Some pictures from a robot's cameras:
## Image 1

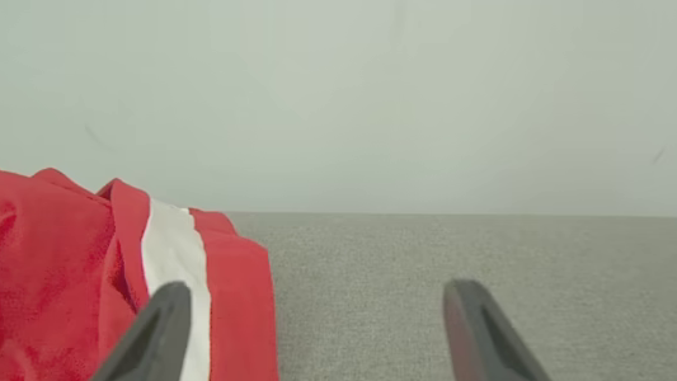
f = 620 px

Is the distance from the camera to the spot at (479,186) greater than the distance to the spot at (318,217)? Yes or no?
Yes

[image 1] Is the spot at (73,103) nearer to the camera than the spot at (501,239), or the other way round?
The spot at (501,239)

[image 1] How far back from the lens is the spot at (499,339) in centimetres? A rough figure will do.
9 centimetres

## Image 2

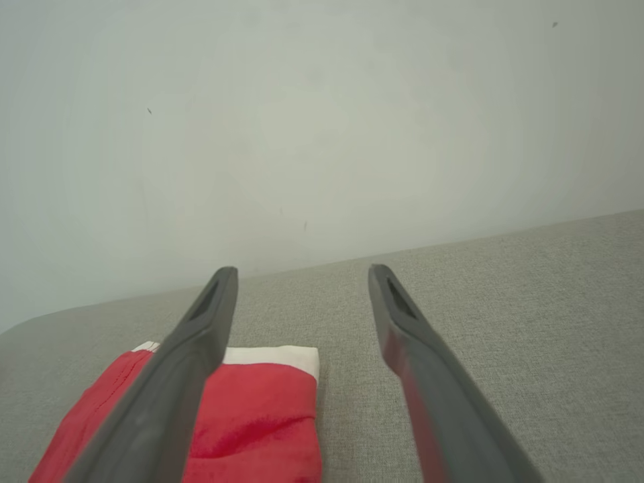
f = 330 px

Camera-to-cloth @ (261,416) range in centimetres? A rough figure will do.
18 centimetres

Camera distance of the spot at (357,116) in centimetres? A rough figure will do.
48 centimetres

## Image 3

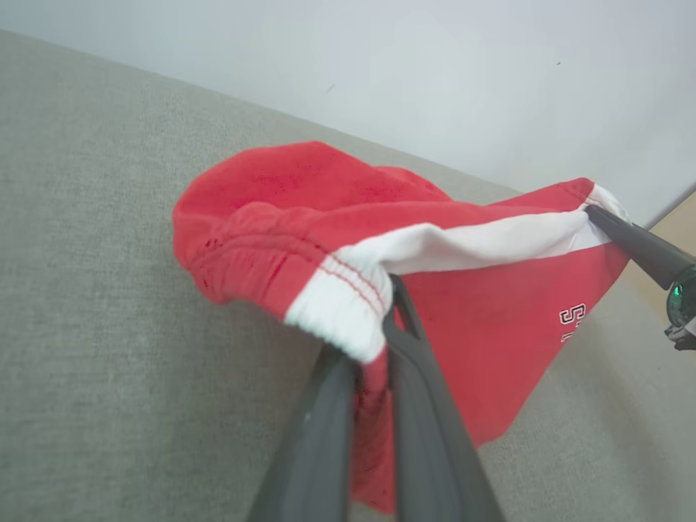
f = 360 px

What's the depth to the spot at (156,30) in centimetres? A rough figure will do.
44 centimetres

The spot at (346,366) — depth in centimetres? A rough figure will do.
7 centimetres

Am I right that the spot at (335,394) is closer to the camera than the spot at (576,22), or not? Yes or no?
Yes

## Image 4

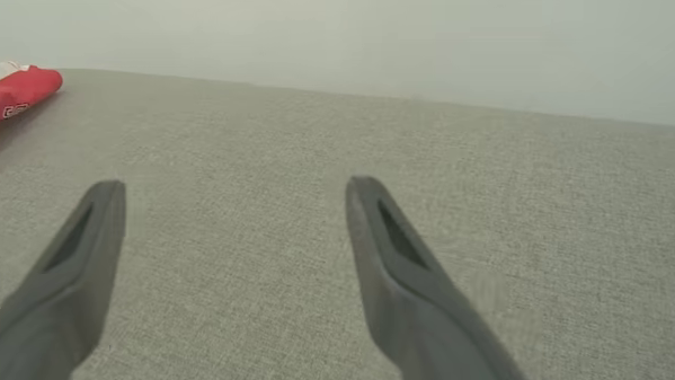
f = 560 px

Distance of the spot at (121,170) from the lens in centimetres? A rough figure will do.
33 centimetres

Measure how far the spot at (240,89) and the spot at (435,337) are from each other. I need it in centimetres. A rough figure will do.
39 centimetres

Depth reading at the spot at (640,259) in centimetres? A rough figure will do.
25 centimetres

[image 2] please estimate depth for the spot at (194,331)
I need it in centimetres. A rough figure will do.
8 centimetres

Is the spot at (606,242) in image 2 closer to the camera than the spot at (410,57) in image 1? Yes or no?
Yes

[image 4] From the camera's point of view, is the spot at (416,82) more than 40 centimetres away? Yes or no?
Yes

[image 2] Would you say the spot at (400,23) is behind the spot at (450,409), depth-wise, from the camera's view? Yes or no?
Yes

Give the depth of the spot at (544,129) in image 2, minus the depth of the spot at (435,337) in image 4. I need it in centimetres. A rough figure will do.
38 centimetres

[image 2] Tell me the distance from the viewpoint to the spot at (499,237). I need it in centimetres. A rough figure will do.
37 centimetres

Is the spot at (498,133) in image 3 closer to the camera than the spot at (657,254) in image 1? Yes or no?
No

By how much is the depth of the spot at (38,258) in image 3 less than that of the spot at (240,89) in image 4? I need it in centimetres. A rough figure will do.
29 centimetres

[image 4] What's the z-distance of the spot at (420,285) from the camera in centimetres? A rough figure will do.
9 centimetres

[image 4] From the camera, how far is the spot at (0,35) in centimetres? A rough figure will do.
76 centimetres

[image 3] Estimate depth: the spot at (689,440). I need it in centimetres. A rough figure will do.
32 centimetres

